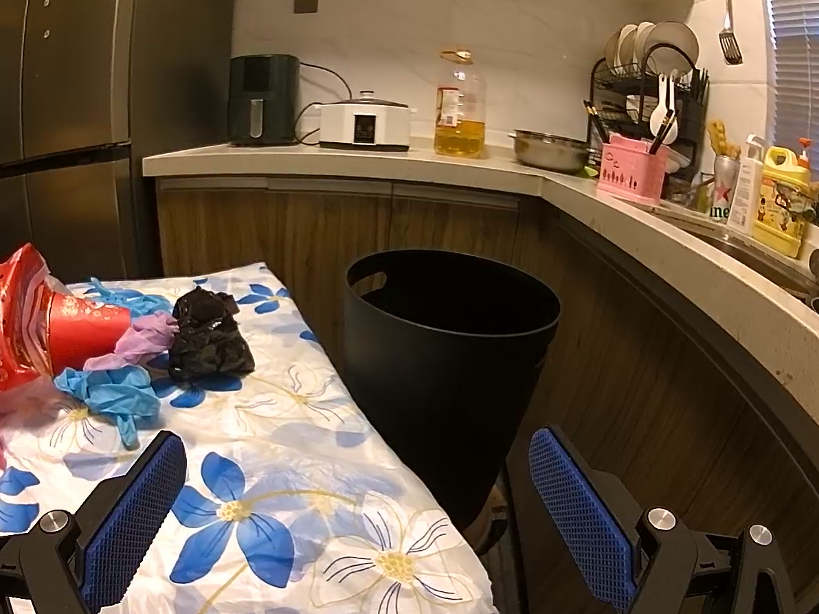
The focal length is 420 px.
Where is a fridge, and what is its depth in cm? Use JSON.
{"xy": [102, 101], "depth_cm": 74.5}
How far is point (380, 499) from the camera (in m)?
0.253
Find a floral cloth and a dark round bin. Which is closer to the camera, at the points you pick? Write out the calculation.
Floral cloth: pixel (304, 578), depth ≈ 20.2 cm
Dark round bin: pixel (445, 349), depth ≈ 32.2 cm
Depths: 20.2 < 32.2
Answer: floral cloth
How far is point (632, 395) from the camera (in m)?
0.450
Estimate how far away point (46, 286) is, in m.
0.378
